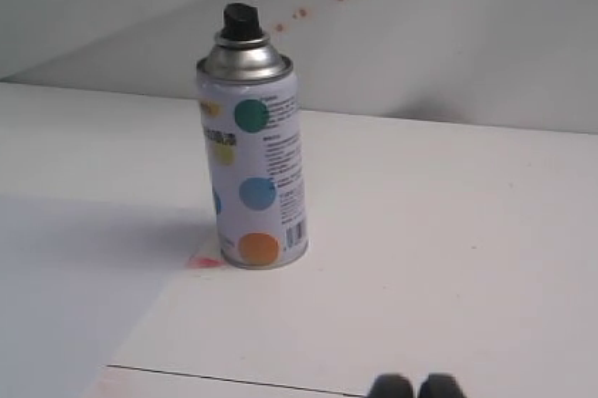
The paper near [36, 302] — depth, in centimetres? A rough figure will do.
44 centimetres.
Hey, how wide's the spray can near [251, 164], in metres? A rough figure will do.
0.06 metres.
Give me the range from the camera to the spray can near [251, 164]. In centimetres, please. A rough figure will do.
44 centimetres.
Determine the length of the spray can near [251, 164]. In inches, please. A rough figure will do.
7 inches.
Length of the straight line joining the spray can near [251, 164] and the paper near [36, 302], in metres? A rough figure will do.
0.16 metres.
